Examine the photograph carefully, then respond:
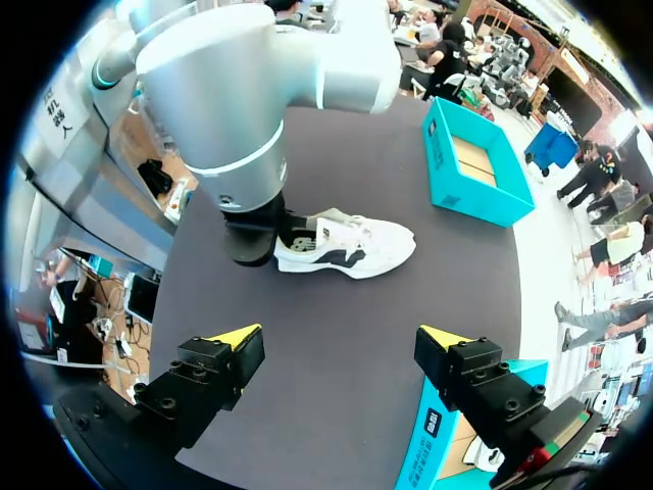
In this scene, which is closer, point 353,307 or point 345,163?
point 353,307

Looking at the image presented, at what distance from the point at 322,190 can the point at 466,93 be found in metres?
2.78

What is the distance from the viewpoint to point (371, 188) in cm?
52.5

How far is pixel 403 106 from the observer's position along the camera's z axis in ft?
2.26

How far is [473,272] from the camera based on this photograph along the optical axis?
0.48m

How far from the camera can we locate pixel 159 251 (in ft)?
2.10

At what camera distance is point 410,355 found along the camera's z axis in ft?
1.30

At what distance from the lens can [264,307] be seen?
1.326 ft

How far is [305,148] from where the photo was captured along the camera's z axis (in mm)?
553

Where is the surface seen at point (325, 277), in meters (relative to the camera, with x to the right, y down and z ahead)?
(-0.030, 0.053, 0.438)

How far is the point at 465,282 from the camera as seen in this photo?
1.521 ft

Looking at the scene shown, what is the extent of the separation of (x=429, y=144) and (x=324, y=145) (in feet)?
1.06

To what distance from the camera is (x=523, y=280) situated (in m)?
1.34

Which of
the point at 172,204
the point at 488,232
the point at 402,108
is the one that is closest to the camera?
the point at 488,232

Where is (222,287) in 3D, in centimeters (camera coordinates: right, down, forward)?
(-25.2, 7.8, 40.7)

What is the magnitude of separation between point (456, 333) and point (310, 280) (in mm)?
354

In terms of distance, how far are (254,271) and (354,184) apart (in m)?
0.32

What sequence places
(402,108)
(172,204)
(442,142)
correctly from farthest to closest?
1. (172,204)
2. (402,108)
3. (442,142)

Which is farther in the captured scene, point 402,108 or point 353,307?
point 402,108

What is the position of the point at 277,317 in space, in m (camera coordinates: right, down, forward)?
(-0.127, 0.133, 0.400)

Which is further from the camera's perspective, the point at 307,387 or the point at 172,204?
the point at 172,204

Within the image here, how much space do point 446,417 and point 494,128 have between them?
88.7 centimetres

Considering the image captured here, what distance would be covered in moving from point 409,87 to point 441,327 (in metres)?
2.19
